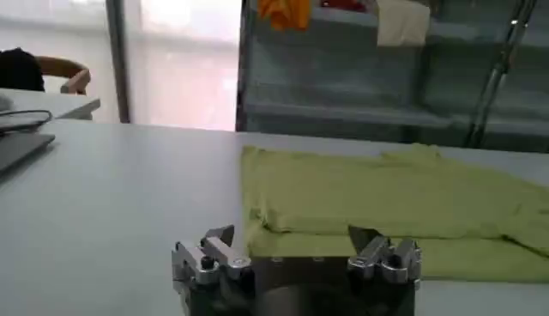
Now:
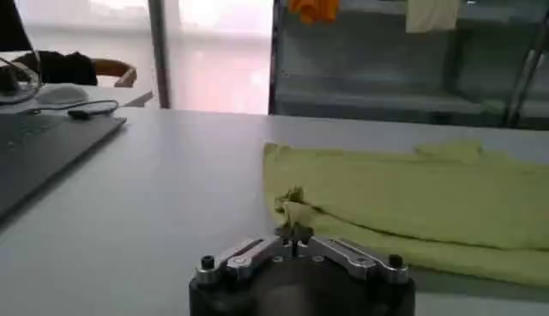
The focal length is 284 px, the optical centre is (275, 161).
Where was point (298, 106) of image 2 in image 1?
[268, 115]
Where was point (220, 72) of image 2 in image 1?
[186, 77]
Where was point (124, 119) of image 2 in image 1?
[52, 137]
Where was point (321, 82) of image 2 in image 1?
[291, 92]
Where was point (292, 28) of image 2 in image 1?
[262, 35]
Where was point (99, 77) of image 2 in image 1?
[45, 78]
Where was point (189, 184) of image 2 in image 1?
[121, 230]
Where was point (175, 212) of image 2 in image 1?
[93, 279]
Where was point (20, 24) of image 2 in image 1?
out of view
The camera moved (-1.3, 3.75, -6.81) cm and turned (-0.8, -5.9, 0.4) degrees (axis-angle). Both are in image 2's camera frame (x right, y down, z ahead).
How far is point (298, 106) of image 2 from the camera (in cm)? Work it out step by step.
In image 1: (268, 115)
Lens distortion: small
Without the rotation = (268, 115) rotated by (0.8, 5.9, -0.4) degrees = (297, 111)
Shift in y = 111 - 106 = 5 px, too small to triangulate
Estimated depth: about 153.2 cm
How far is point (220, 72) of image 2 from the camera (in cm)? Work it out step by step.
In image 1: (186, 77)
Lens distortion: small
Without the rotation = (186, 77) rotated by (0.8, 5.9, -0.4) degrees = (216, 75)
Shift in x = 216 - 220 = -4 px, too small to triangulate
Estimated depth: about 172.4 cm
